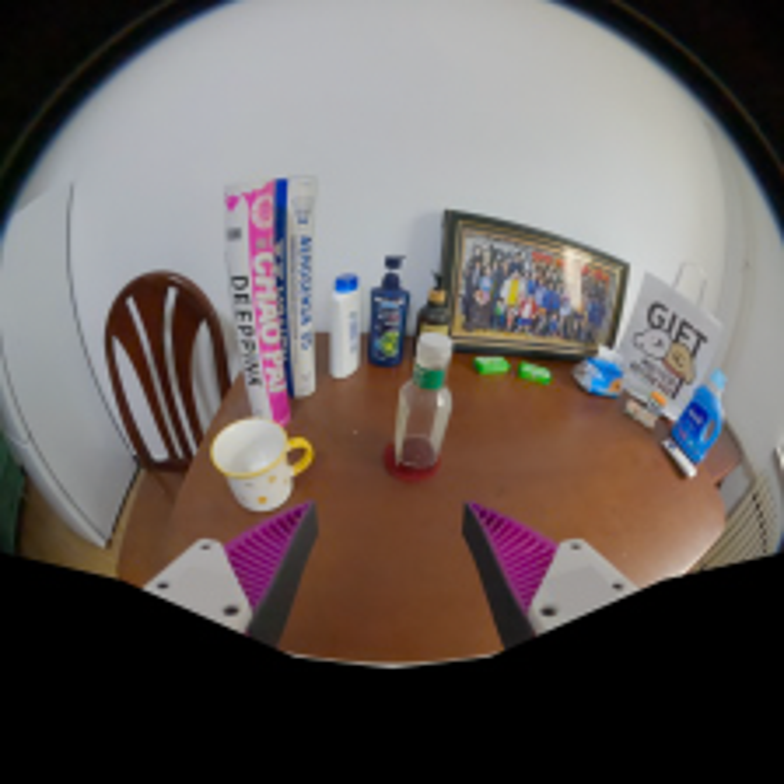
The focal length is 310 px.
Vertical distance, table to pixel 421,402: 0.136 metres.
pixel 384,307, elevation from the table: 0.139 metres.
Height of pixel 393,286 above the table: 0.181 metres.
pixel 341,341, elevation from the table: 0.083 metres.
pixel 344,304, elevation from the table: 0.159 metres.
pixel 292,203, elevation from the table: 0.346 metres.
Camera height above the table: 0.356 metres.
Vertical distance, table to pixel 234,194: 0.369 metres.
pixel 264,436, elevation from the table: 0.068 metres.
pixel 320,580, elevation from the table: 0.000 metres.
